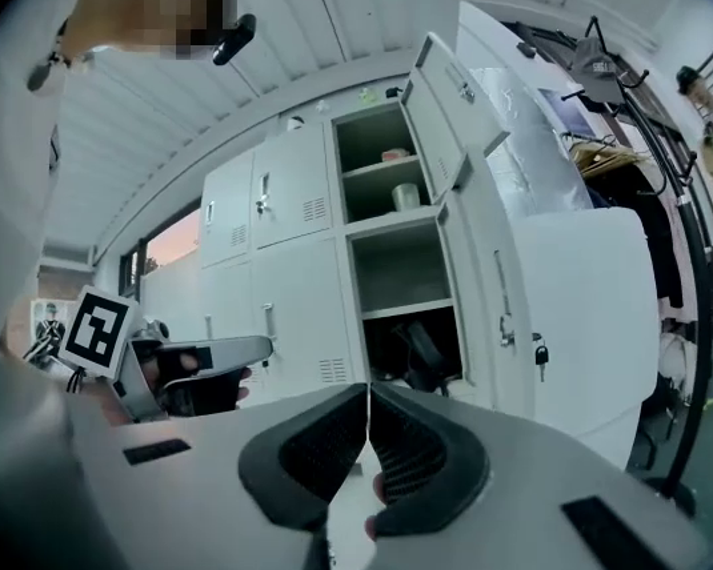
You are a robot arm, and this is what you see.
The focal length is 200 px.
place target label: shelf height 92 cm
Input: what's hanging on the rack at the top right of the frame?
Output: a dark cap
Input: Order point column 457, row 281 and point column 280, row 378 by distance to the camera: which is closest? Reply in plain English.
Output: That would be point column 457, row 281.
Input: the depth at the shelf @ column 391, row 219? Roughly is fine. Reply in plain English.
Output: 501 millimetres or so.
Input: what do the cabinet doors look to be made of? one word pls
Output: Metal
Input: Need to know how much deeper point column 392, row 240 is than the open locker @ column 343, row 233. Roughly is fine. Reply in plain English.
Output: Around 102 millimetres, I think.
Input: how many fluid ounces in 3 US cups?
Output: 3 US cups is 24 US fluid ounces.
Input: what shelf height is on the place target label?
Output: The label gives a shelf height of 92 cm.
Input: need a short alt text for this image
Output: Gripper facing lockers with some doors open
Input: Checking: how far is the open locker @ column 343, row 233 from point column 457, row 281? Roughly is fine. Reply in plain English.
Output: ~315 millimetres
